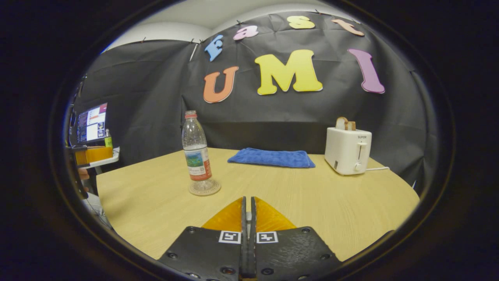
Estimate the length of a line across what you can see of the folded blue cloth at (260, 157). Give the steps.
Real size ≈ 35.3 cm
Edges: (232, 156), (311, 160)
Size in pixels = √((311 − 232)² + (160 − 156)²) = 79 px
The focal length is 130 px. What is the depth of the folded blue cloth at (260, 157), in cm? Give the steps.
Depth = focal length × real size ÷ size in pixels = 130 × 35.3 ÷ 79 = 58.1 cm
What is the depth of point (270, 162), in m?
0.508
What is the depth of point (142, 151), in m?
0.894
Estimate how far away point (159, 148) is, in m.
1.026
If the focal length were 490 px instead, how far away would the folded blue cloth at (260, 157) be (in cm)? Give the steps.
Depth = focal length × real size ÷ size in pixels = 490 × 35.3 ÷ 79 = 218.9 cm
